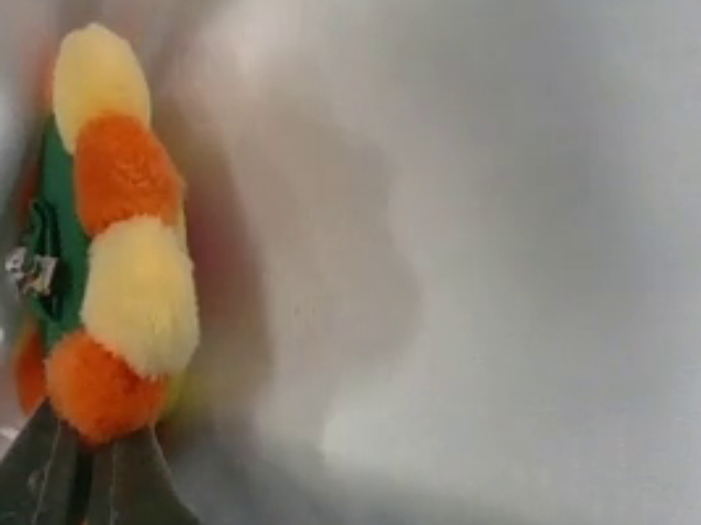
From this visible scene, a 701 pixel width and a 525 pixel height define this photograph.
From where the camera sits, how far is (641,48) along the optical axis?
119 millimetres

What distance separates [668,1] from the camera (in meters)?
0.118

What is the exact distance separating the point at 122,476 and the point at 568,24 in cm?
6.5

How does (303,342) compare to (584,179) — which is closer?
(584,179)

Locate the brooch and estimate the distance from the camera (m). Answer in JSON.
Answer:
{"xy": [116, 279], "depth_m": 0.124}

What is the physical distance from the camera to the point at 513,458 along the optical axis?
0.128 metres

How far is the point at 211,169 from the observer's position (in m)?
0.155

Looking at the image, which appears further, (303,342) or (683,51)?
(303,342)

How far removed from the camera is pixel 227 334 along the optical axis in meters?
0.154

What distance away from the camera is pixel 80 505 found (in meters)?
0.111

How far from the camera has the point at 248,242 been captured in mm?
152

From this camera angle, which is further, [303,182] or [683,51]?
[303,182]

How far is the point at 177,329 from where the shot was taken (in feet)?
0.407

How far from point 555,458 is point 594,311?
0.016 m

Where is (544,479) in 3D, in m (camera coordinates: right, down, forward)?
(0.020, 0.023, 0.126)

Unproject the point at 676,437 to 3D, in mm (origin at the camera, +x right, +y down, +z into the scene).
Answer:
(31, 17, 117)

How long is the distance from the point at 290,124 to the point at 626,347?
0.168 feet

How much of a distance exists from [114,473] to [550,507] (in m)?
0.046
